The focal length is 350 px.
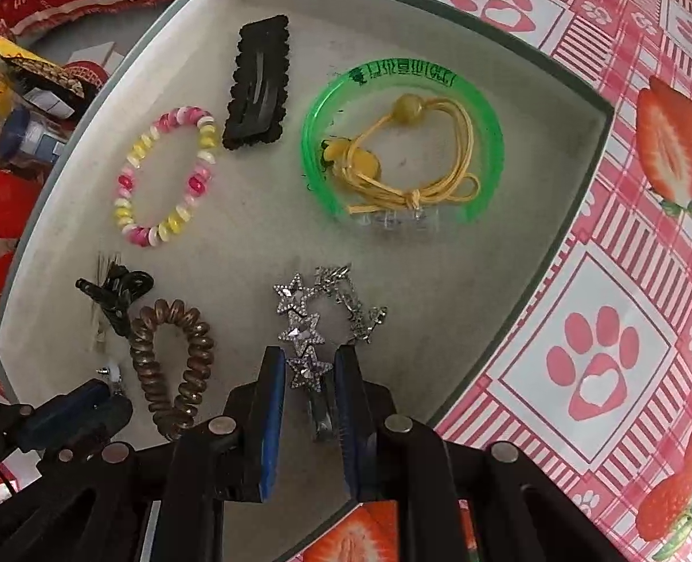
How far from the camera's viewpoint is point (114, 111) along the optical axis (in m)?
0.14

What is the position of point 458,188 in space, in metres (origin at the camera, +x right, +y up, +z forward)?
(0.038, 0.030, 0.111)

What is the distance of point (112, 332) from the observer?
152 millimetres

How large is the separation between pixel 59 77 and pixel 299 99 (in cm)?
55.5

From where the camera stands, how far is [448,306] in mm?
122

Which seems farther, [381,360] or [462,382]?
[381,360]

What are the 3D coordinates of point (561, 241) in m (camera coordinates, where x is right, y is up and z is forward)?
(0.063, 0.011, 0.088)

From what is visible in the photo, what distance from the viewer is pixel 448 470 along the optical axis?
6.5 centimetres

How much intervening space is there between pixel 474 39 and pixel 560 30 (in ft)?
0.24

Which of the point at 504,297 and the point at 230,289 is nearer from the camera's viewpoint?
the point at 504,297

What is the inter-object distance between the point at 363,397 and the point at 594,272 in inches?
4.08

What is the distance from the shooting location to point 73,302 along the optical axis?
0.16 metres

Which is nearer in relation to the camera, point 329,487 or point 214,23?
point 329,487

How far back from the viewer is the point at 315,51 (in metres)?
0.14

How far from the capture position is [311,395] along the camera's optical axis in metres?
0.13

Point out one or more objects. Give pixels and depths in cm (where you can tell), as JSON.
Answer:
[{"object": "silver rhinestone star hair clip", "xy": [305, 331], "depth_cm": 13.1}, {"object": "pink-and-white plastic tablecloth", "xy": [620, 244]}]

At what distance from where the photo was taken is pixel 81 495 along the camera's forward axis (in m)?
0.05

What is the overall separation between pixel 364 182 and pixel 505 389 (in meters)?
0.09
